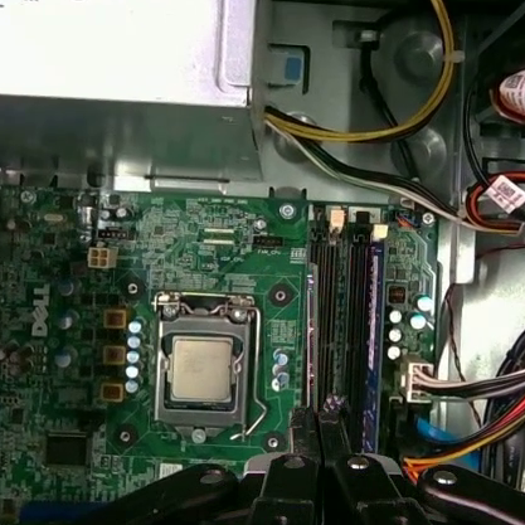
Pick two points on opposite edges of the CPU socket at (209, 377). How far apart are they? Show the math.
Physical size ≈ 7.1 cm
Edge pixels: (209, 295), (209, 436)
Size in pixels = 436 - 295 = 141 px
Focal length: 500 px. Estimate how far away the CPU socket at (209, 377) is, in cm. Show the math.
Distance from the camera = focal length · physical size / size in pixels = 500 · 7.1 / 141 = 25.2 cm
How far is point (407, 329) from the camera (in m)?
0.252
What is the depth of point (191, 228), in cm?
25.5
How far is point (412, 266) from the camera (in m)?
0.257
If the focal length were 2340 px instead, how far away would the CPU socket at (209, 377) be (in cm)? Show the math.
Distance from the camera = focal length · physical size / size in pixels = 2340 · 7.1 / 141 = 117.8 cm
